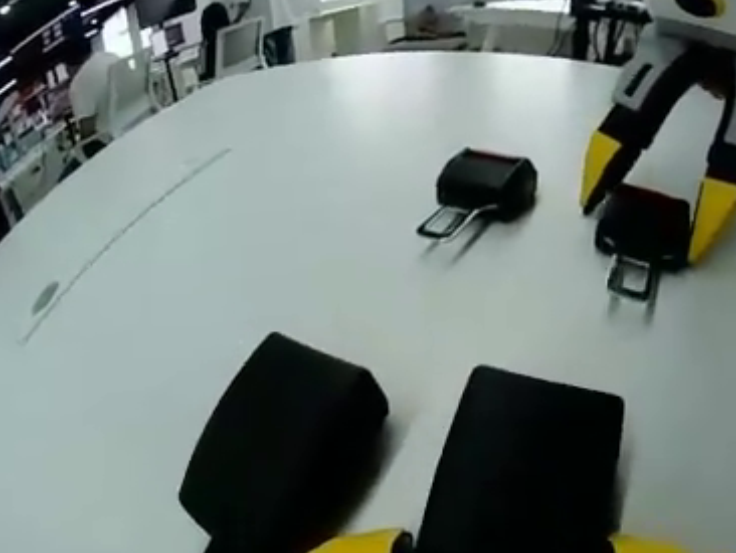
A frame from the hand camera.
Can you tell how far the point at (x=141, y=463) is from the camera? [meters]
0.166 meters.
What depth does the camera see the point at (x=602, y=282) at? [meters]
0.187 meters.
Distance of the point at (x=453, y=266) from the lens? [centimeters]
21.8 centimeters.
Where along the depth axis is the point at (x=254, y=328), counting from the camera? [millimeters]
215 millimeters.
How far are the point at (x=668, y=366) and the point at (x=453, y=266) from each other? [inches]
4.6 inches.
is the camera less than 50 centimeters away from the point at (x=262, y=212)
Yes.
